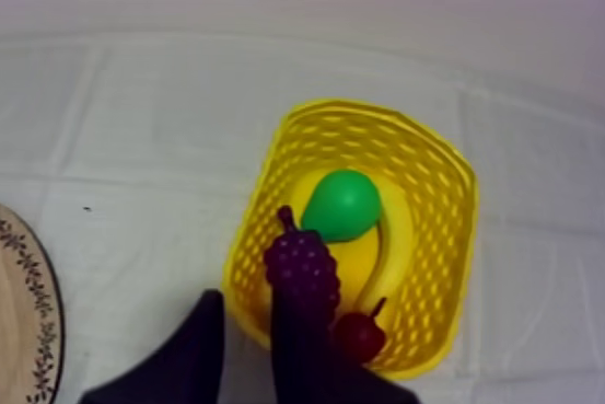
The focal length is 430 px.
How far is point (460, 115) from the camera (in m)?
0.468
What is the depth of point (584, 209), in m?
0.432
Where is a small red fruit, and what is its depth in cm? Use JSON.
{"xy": [358, 331], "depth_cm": 32.3}
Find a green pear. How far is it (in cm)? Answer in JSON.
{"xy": [345, 204], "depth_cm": 36.1}
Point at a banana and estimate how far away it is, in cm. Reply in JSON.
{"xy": [393, 235], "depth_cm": 37.5}
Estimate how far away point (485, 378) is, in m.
0.359
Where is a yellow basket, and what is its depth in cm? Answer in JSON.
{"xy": [433, 186], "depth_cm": 36.9}
